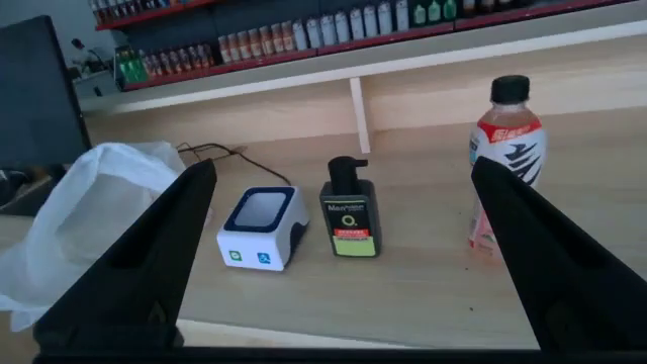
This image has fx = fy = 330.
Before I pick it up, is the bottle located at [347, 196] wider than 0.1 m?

no

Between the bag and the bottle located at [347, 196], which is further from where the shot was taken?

the bag

